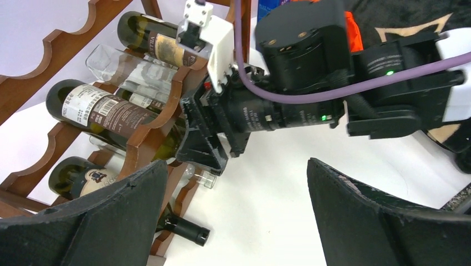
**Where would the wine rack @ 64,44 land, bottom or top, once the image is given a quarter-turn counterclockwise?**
bottom

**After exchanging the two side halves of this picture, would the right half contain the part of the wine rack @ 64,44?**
yes

